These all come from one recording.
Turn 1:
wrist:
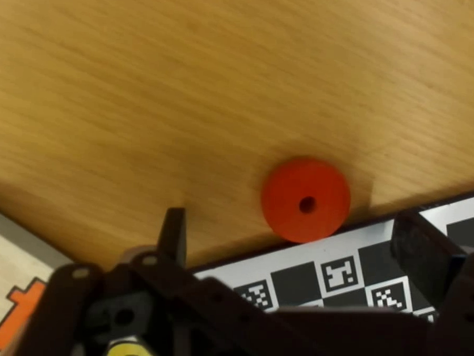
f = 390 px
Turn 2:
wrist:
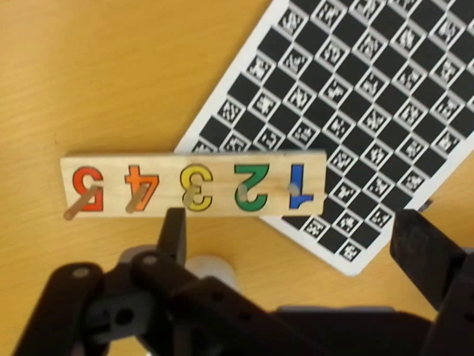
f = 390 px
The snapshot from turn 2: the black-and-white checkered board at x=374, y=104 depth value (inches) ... 12.0
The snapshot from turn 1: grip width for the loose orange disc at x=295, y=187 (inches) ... 1.5
